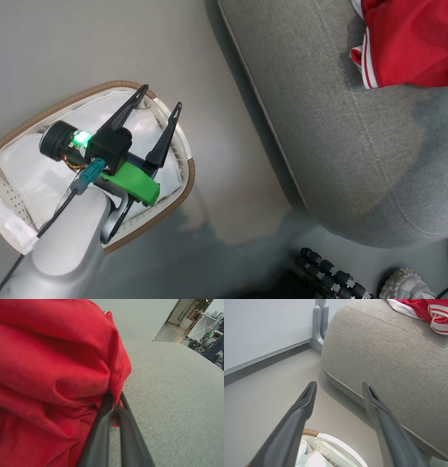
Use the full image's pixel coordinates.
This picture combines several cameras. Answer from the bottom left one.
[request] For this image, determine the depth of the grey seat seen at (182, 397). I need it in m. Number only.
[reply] 0.258
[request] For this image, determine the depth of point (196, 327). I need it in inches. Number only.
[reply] 120.5
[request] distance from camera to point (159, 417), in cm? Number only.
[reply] 19.1
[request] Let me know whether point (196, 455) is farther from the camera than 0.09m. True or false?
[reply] True.
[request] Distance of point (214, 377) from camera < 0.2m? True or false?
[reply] False.
